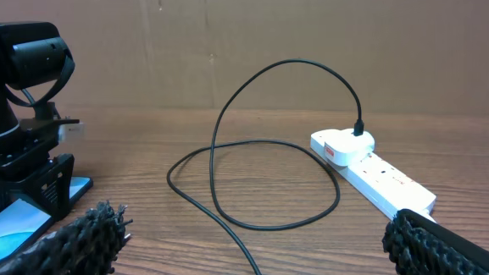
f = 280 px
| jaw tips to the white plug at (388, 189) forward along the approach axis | 20.4cm |
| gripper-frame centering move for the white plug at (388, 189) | 15.7cm to the right, 14.7cm down |
